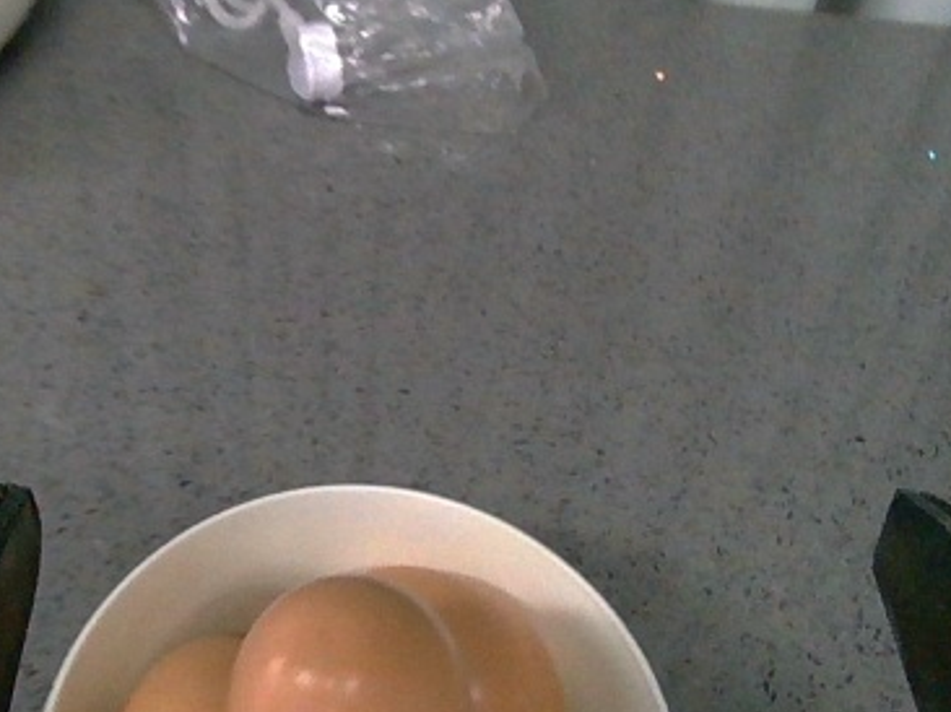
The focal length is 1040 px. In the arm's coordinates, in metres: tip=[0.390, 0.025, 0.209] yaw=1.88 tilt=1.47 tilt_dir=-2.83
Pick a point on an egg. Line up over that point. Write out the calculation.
Egg: pixel (349, 702)
Where the gripper would land: below the image
Error right in the image ≈ -0.009 m
Error up in the image ≈ 0.023 m
Image right, in the arm's axes = (cos(yaw), sin(yaw)) = (cos(1.88), sin(1.88)) = (-0.304, 0.953)
Image up, in the arm's axes = (-sin(yaw), cos(yaw)) = (-0.953, -0.304)
Move = error right × image right + error up × image up = -0.009 × (-0.304, 0.953) + 0.023 × (-0.953, -0.304) = (-0.019, -0.016) m
Goal = tip + move = (0.390, 0.025) + (-0.019, -0.016) = (0.371, 0.009) m
Distance to move = √((-0.019)² + (-0.016)²) = 0.025 m
Lined up before the move (within 0.02 m)? 0.025 ≥ 0.02, so no
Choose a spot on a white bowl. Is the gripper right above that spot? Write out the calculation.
White bowl: pixel (131, 593)
Where the gripper would land: below the image
Error right in the image ≈ -0.053 m
Error up in the image ≈ 0.063 m
Image right, in the arm's axes = (cos(yaw), sin(yaw)) = (cos(1.88), sin(1.88)) = (-0.304, 0.953)
Image up, in the arm's axes = (-sin(yaw), cos(yaw)) = (-0.953, -0.304)
Move = error right × image right + error up × image up = -0.053 × (-0.304, 0.953) + 0.063 × (-0.953, -0.304) = (-0.044, -0.070) m
Goal = tip + move = (0.390, 0.025) + (-0.044, -0.070) = (0.346, -0.045) m
Distance to move = √((-0.044)² + (-0.070)²) = 0.083 m
Lined up (within 0.02 m)? 0.083 ≥ 0.02, so no
